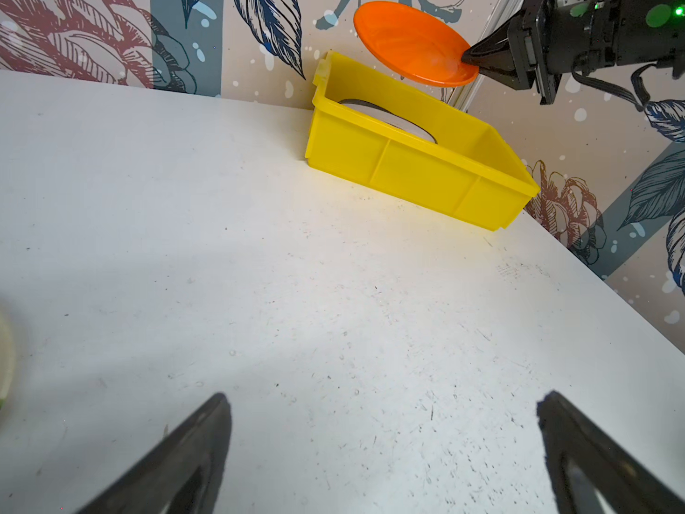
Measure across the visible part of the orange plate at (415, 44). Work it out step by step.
True span ≈ 15.1 cm
Opposite edges: (354, 15), (477, 74)
Apparent span = √((477 − 354)² + (74 − 15)²) = 136 px
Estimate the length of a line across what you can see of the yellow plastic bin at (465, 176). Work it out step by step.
True span ≈ 34.7 cm
Opposite edges: (314, 105), (526, 202)
Apparent span = √((526 − 314)² + (202 − 105)²) = 233 px
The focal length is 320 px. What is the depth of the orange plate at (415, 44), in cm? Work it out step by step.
Depth = focal length × true span / apparent span = 320 × 15.1 / 136 = 35.5 cm
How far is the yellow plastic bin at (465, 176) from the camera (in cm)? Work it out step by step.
Depth = focal length × true span / apparent span = 320 × 34.7 / 233 = 47.7 cm
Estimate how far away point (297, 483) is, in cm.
19.3
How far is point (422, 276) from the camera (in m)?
0.384
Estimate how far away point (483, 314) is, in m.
0.382
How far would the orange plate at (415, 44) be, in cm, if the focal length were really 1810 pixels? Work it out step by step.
Depth = focal length × true span / apparent span = 1810 × 15.1 / 136 = 201.0 cm
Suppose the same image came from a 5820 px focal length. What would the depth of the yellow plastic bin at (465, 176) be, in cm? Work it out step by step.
Depth = focal length × true span / apparent span = 5820 × 34.7 / 233 = 866.8 cm
